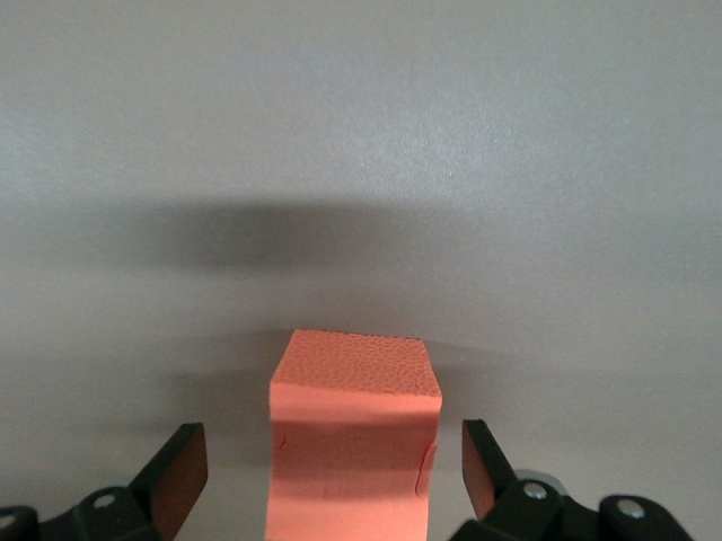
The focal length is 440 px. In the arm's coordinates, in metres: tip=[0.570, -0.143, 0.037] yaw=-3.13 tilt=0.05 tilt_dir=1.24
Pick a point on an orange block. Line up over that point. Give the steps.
Orange block: pixel (352, 441)
Spot straight below the gripper: (335, 431)
Gap right in the picture ≈ 0.007 m
Gap up in the picture ≈ 0.000 m
Picture right, in the arm's axes = (cos(yaw), sin(yaw)) = (cos(-3.13), sin(-3.13)) = (-1.000, -0.012)
Picture up, in the arm's axes = (-sin(yaw), cos(yaw)) = (0.012, -1.000)
Move = gap right × picture right + gap up × picture up = 0.007 × (-1.000, -0.012) + 0.000 × (0.012, -1.000) = (-0.007, 0.000) m
New position = tip + move = (0.570, -0.143) + (-0.007, 0.000) = (0.563, -0.143) m
Length of the move = √((-0.007)² + 0.000²) = 0.007 m
Lined up already (within 0.02 m)? 0.007 < 0.02, so yes
